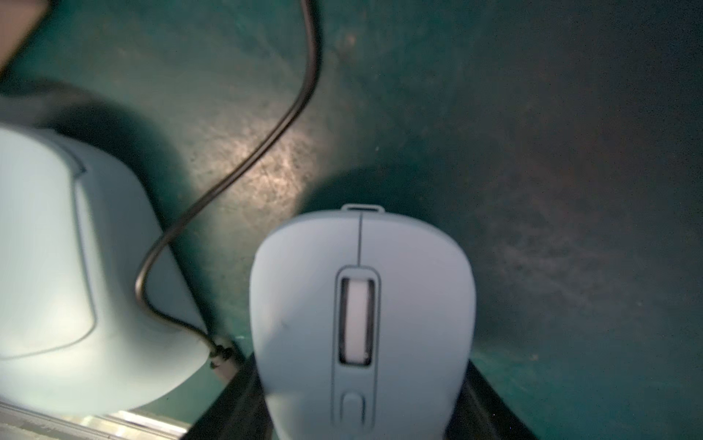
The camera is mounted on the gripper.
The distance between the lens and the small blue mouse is 6.2 cm.
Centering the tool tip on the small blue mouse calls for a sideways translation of 0.2 cm left.
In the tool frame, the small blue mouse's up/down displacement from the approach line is 4.0 cm up.
